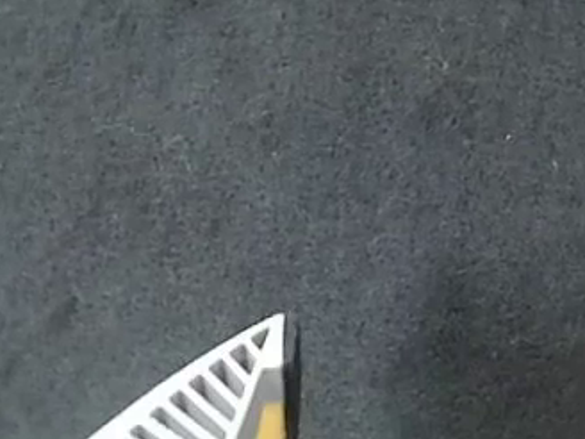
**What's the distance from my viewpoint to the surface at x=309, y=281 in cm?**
15.9 cm

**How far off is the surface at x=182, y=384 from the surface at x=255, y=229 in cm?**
5.7 cm

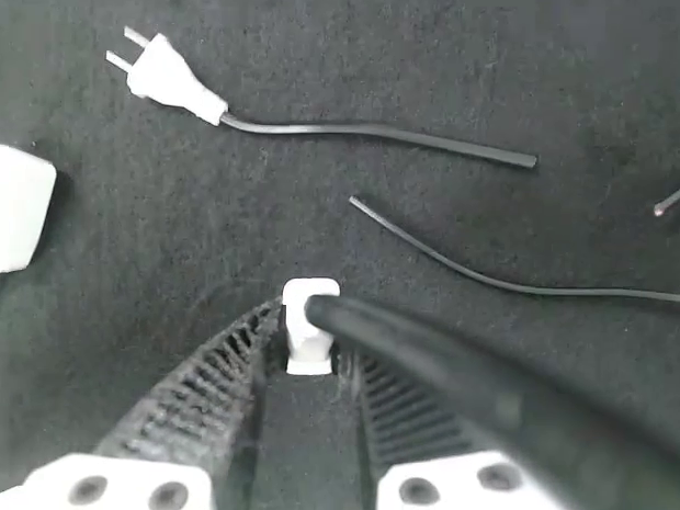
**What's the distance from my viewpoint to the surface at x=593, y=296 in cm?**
18.7 cm

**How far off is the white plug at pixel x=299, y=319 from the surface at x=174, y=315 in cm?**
10.9 cm

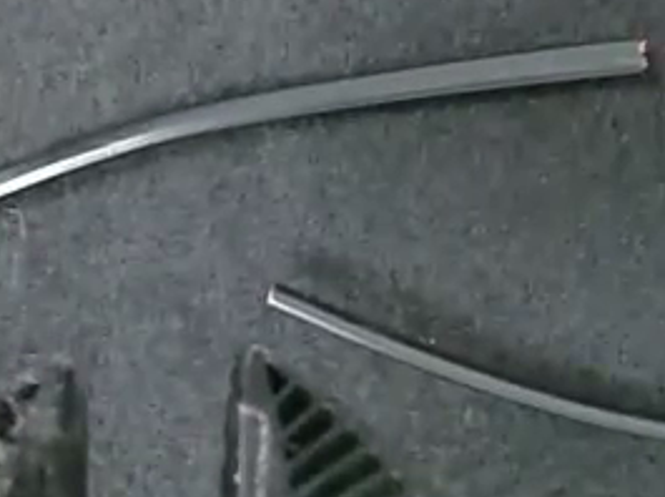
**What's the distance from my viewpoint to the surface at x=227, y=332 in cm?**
17.0 cm

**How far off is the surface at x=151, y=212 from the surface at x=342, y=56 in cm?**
3.6 cm

